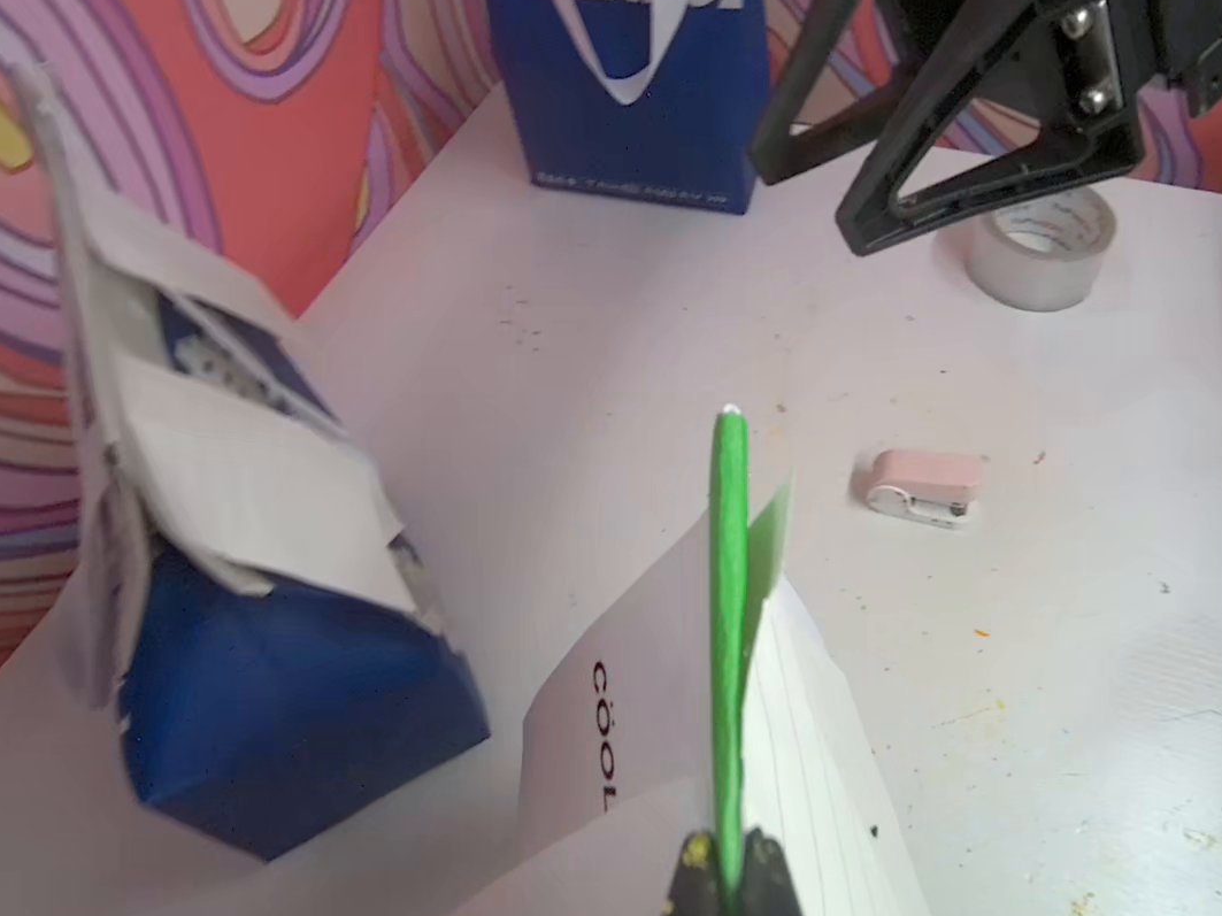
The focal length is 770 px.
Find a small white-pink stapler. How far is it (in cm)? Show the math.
Location: (925, 487)
Opposite edges: (869, 478), (977, 494)
Apparent span = √((977 − 869)² + (494 − 478)²) = 109 px
Physical span ≈ 6.3 cm
Distance from the camera = focal length × physical span ÷ apparent span = 770 × 6.3 ÷ 109 = 44.5 cm
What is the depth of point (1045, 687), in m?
0.415
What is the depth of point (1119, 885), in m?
0.361
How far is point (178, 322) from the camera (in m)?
0.300
